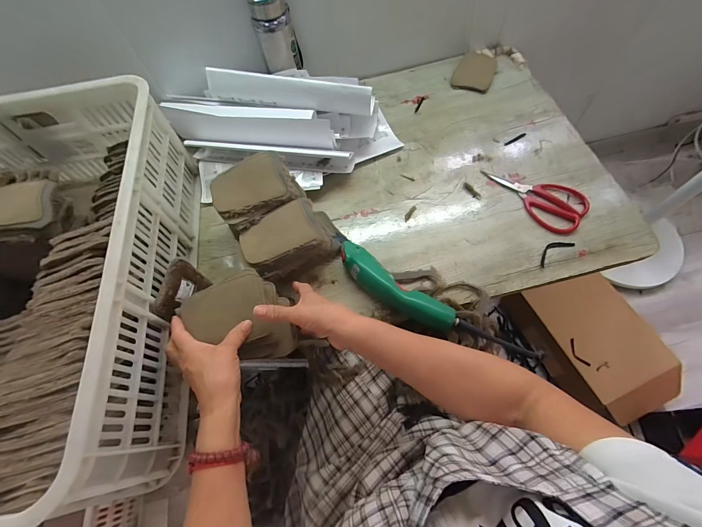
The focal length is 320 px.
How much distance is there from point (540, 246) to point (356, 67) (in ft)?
1.930

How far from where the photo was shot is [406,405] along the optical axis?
51.6 cm

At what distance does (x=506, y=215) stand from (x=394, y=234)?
0.208 m

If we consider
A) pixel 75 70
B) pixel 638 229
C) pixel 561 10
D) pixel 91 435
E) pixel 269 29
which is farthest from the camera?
pixel 561 10

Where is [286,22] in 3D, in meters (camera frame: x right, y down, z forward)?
(-0.124, -0.466, 0.621)

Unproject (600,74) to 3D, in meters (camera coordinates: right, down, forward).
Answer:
(0.869, -0.657, 1.118)

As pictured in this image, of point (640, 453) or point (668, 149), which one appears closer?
point (640, 453)

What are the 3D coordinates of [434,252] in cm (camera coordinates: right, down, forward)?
(14.8, -2.0, 57.0)

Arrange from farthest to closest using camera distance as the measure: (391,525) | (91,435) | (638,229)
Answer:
1. (638,229)
2. (91,435)
3. (391,525)

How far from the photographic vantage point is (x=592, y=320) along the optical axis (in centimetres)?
94.0

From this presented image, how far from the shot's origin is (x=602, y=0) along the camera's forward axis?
1104 mm

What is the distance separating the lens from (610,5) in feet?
3.552

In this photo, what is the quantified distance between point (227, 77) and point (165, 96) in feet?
0.685

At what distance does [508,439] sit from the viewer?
0.278m

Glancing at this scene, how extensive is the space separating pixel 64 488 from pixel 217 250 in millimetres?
406

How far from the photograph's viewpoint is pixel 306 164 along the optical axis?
662 mm

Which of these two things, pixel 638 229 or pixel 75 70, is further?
pixel 75 70

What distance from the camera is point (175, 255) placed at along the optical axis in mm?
533

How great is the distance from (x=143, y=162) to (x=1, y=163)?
414 millimetres

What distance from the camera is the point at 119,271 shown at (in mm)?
378

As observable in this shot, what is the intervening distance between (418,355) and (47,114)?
746 mm

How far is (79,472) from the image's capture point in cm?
28.9

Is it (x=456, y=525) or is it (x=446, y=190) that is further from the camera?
(x=446, y=190)
